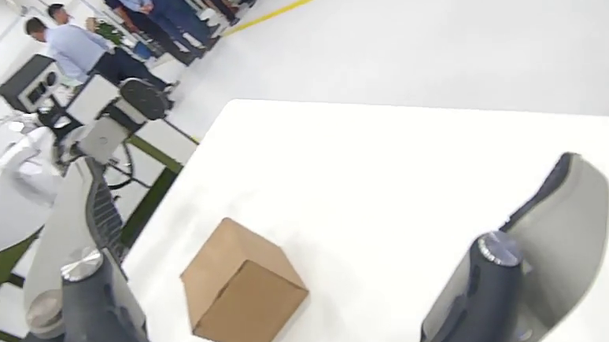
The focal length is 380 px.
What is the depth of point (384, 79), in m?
1.63
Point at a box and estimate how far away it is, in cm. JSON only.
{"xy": [243, 288], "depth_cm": 33.6}
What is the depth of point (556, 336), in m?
0.21
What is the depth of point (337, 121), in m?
0.50
